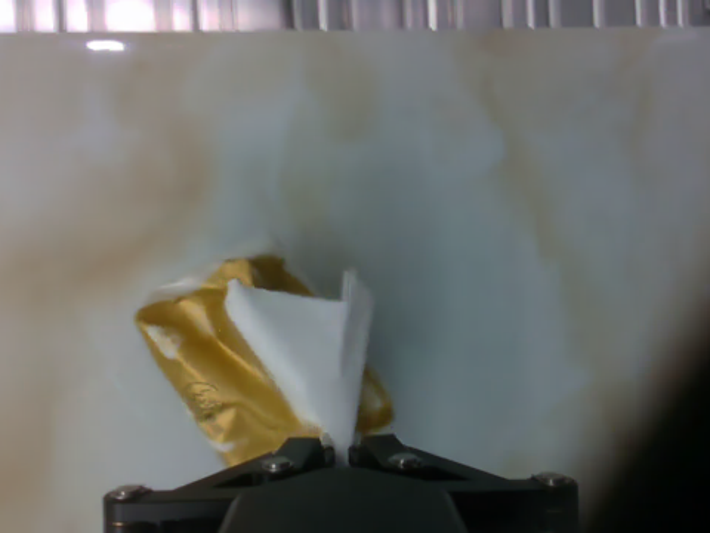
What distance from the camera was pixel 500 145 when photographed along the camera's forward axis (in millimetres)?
492

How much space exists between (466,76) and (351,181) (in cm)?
11.7

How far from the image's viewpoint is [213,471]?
434mm

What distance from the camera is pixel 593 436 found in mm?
521

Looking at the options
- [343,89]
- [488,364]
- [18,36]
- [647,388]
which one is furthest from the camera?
[647,388]

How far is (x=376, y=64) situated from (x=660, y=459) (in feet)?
1.25

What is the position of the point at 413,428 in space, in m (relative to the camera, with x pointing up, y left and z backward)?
(-0.115, -0.041, -0.475)

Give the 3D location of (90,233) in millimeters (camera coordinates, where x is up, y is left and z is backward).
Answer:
(20, 161, -408)

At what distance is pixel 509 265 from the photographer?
1.627 feet

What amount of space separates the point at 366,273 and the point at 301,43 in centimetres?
16.0

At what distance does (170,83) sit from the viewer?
1.376 ft

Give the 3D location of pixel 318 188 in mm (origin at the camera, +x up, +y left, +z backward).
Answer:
(53, 25, -450)

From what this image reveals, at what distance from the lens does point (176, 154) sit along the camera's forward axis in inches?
16.60

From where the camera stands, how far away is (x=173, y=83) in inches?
16.54

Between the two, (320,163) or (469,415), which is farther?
(469,415)

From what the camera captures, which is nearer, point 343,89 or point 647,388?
point 343,89

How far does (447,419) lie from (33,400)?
0.27 meters

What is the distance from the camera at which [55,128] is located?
1.313 ft

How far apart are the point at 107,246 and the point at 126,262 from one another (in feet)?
0.05

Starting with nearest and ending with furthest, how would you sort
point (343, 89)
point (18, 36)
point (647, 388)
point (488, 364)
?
point (18, 36)
point (343, 89)
point (488, 364)
point (647, 388)

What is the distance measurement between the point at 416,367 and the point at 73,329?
8.96 inches

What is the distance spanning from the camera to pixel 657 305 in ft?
1.76

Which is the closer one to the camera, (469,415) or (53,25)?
(53,25)
